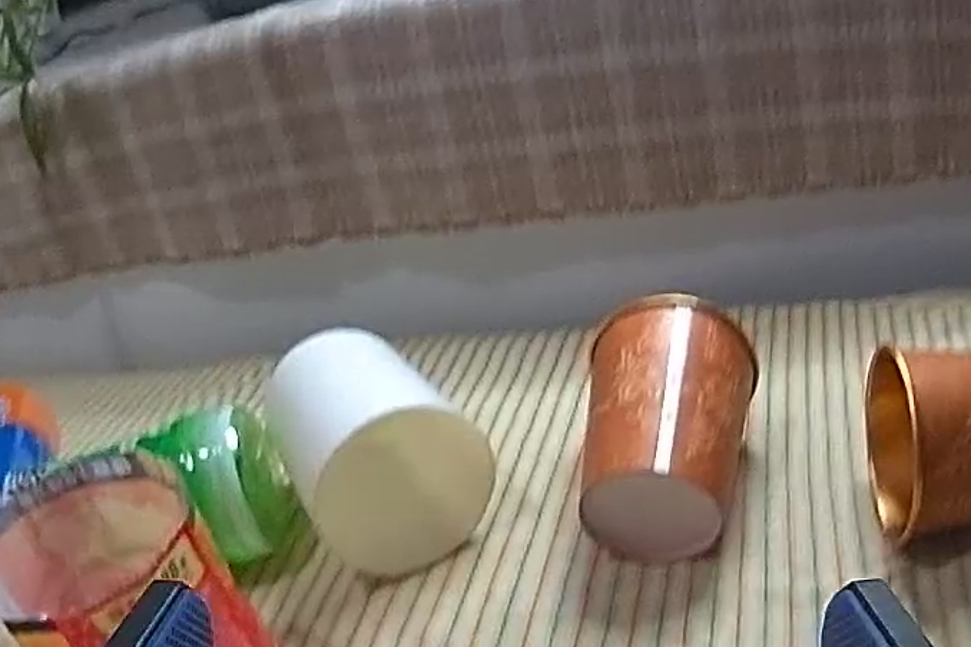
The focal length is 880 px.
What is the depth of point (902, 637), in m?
0.094
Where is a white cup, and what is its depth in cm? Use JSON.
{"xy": [393, 474], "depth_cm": 32.4}
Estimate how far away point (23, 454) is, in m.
0.387
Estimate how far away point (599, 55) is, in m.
0.428
